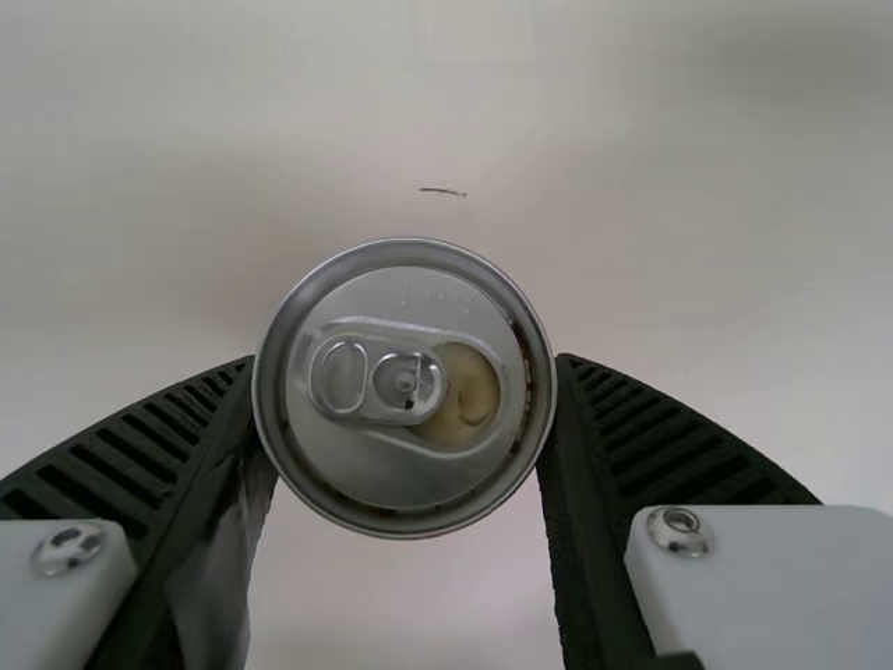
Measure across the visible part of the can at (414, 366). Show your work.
Real size ≈ 5.9 cm
Opposite edges: (340, 524), (469, 252)
Apparent size = √((469 − 340)² + (524 − 252)²) = 301 px
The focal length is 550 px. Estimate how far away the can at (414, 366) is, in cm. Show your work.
Distance from the camera = focal length × real size ÷ apparent size = 550 × 5.9 ÷ 301 = 10.8 cm
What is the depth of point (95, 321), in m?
0.237
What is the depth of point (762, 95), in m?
0.289
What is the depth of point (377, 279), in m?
0.112
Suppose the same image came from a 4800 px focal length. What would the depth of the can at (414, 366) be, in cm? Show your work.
Distance from the camera = focal length × real size ÷ apparent size = 4800 × 5.9 ÷ 301 = 94.1 cm
